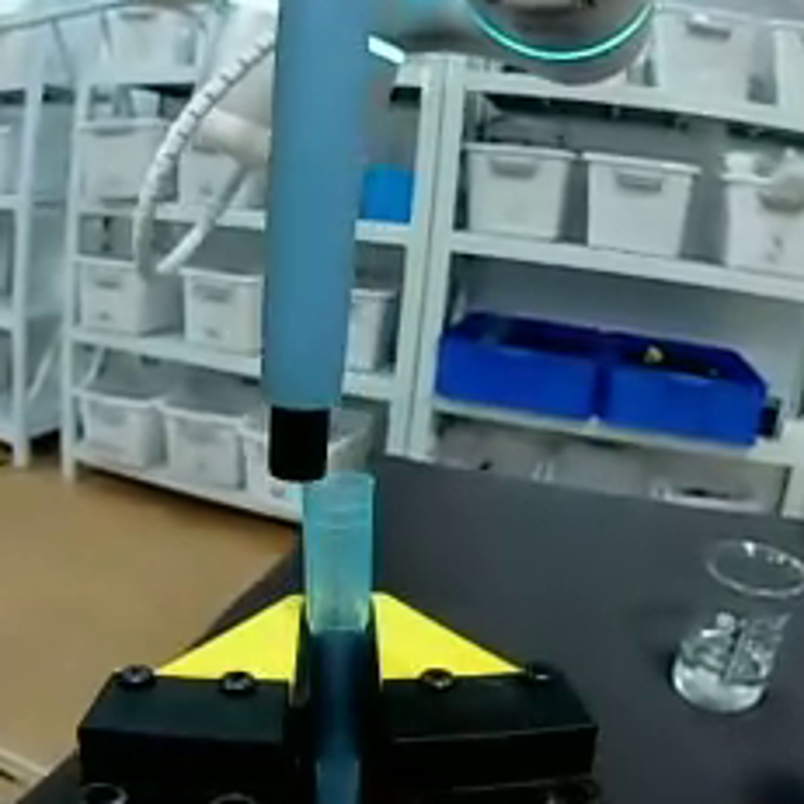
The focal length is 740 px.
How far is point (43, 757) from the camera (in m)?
1.124
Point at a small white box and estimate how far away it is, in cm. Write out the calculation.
Pixel: (516, 182)
Endpoints: (468, 187), (566, 194)
Apparent size = sqrt((566 - 468)^2 + (194 - 187)^2) = 98 px
Real size ≈ 25.3 cm
Distance = focal length * real size / apparent size = 740 * 25.3 / 98 = 191.0 cm
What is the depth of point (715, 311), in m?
2.131
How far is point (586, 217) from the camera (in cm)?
185.2
